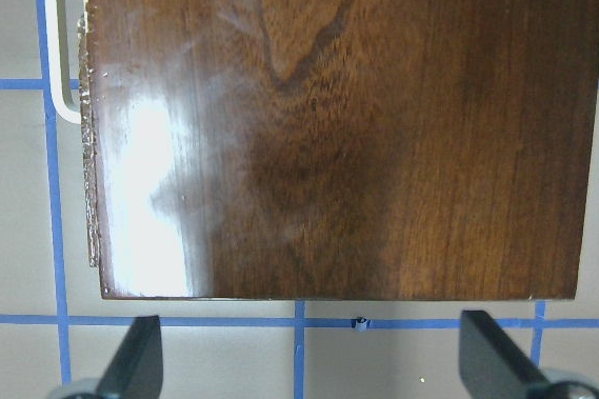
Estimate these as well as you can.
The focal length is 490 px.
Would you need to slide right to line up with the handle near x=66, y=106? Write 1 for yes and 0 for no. 0
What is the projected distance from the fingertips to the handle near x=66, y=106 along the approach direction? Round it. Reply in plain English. Looking down the gripper's axis, the fingertips are behind the handle near x=66, y=106 by 15 centimeters.
